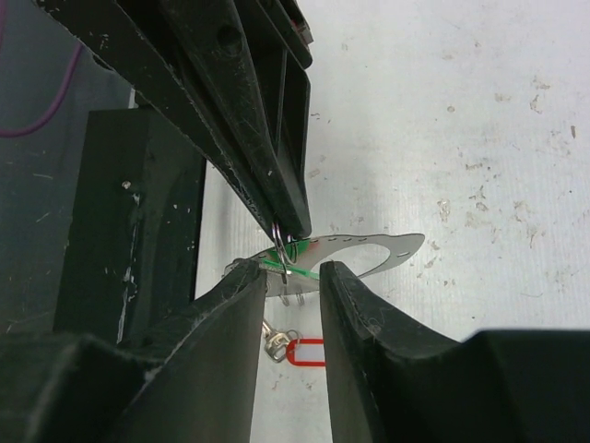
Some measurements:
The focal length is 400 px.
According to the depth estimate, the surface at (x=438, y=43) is 0.402 metres from the camera.
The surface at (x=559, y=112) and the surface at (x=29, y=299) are 0.537 metres apart.
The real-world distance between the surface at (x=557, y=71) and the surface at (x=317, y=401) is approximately 0.377 metres.
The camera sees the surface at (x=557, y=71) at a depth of 0.377 metres.
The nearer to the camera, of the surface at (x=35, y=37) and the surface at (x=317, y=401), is the surface at (x=317, y=401).
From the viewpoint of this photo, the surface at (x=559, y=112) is 0.366 metres away.
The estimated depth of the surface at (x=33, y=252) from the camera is 0.403 metres.
